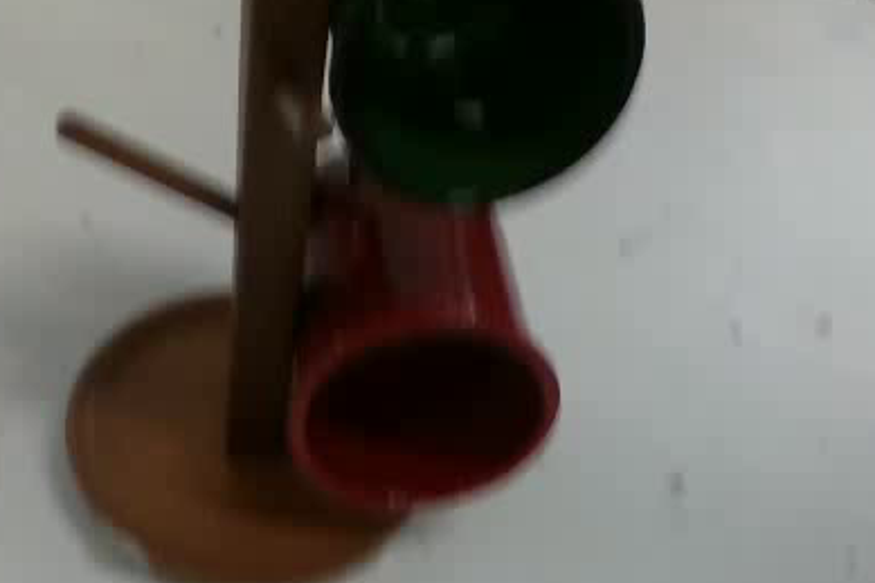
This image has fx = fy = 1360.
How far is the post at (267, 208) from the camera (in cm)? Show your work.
Real span ≈ 2.3 cm
Edge pixels: (237, 207), (309, 211)
Span in the image = √((309 - 237)² + (211 - 207)²) = 72 px
Distance from the camera = focal length × real span / span in the image = 1360 × 2.3 / 72 = 43.4 cm
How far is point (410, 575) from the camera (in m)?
0.541
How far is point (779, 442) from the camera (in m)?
0.617
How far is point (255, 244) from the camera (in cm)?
44.3
